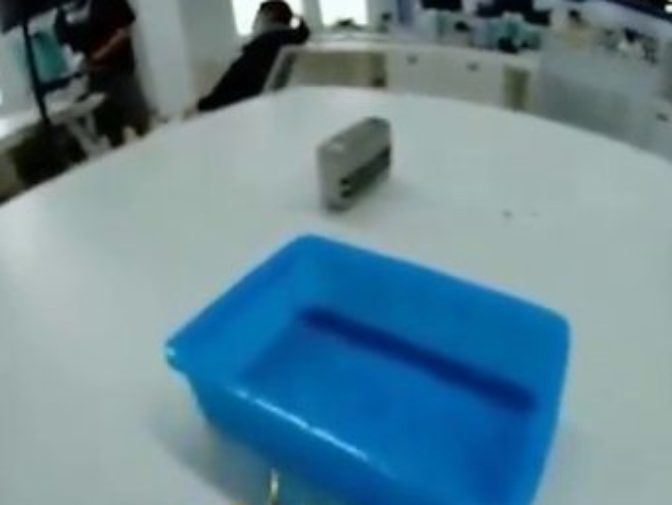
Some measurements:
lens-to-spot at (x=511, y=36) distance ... 423.4 cm
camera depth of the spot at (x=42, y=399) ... 21.3 cm
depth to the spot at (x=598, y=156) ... 63.3 cm
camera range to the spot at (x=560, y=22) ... 387.8 cm
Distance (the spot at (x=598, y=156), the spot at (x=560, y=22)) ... 471.9 cm
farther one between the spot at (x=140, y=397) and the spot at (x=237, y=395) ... the spot at (x=140, y=397)
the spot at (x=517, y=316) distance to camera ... 20.9 cm
